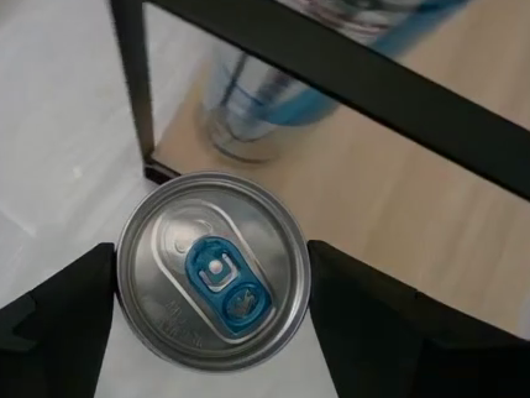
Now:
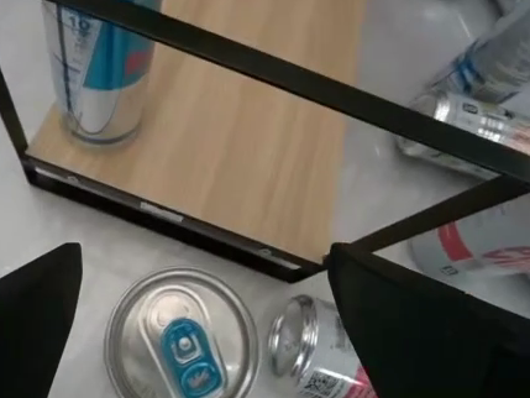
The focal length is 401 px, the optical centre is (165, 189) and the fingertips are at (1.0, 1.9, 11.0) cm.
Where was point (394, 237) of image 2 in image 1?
out of view
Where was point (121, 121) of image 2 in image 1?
[266, 149]
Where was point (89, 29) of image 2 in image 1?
[291, 84]
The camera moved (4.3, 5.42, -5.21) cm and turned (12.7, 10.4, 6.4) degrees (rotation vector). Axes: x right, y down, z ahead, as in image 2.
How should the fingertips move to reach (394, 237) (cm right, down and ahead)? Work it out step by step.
In image 1: out of view, so can't triangulate
Depth ≈ 18.3 cm
Right of the camera = (x - centre x) × depth / focal length = (394 - 165) × 18.3 / 401 = 10.5 cm
Down from the camera = (y - centre y) × depth / focal length = (237 - 189) × 18.3 / 401 = 2.2 cm
Offset = (right, down, depth) - fingertips = (10.5, 2.2, 18.3) - (1.0, 1.9, 11.0) = (9.5, 0.3, 7.3) cm
Would closing now pinch that exact spot? no
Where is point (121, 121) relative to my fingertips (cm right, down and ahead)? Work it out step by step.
In image 1: (266, 149)
Lens distortion: small
Without the rotation = (266, 149) rotated by (-12.7, -10.4, -6.4) degrees = (191, 231)
Disparity in y = 231 - 121 = 110 px
Pixels from centre = 231 - 189 = 42 px
Depth = (focal length × move down - pixels from centre × move ahead) / disparity = (401 × 5.42 - 42 × (-5.21)) / 110 = (2173.42 - (-218.82)) / 110 = 2392.24 / 110 = 21.7 cm
Right of the camera = (x - centre x) × depth / focal length = (121 - 165) × 21.7 / 401 = -2.4 cm
Down from the camera = (y - centre y) × depth / focal length = (121 - 189) × 21.7 / 401 = -3.7 cm
Offset = (right, down, depth) - fingertips = (-2.4, -3.7, 21.7) - (1.0, 1.9, 11.0) = (-3.4, -5.6, 10.7) cm
Would closing now pinch that exact spot? no
